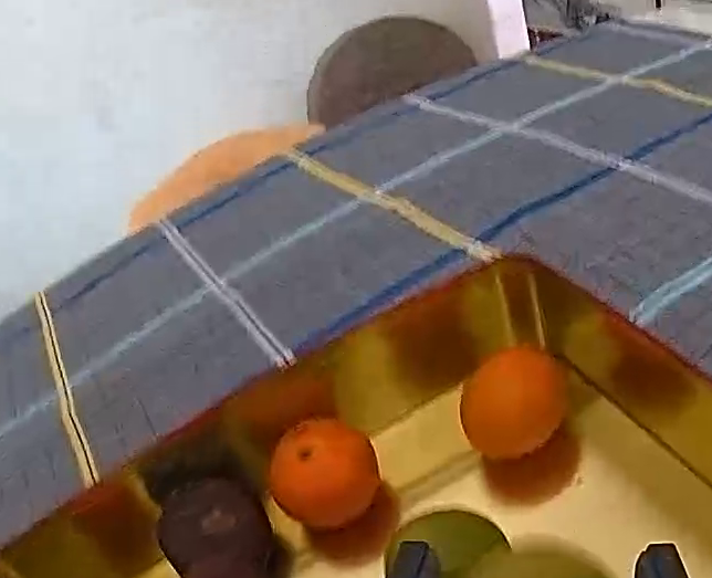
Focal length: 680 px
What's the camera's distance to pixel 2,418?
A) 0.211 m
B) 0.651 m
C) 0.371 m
C) 0.371 m
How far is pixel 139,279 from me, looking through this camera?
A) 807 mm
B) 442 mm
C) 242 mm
B) 442 mm
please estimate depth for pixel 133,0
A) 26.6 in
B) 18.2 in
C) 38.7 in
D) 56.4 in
D) 56.4 in
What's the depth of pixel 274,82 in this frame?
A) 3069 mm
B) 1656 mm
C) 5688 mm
B) 1656 mm
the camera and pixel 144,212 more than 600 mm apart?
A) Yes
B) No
A) Yes
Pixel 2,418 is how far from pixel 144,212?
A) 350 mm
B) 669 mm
B) 669 mm
